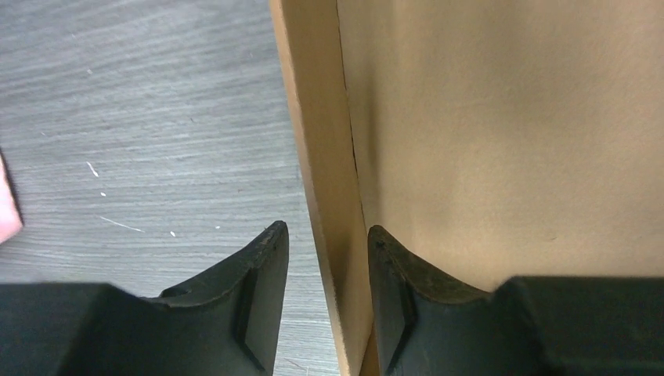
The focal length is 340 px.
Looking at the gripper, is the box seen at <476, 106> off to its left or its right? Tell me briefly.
For the box seen at <476, 106>, it's right.

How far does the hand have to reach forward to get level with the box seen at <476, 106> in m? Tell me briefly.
Still 0.039 metres.

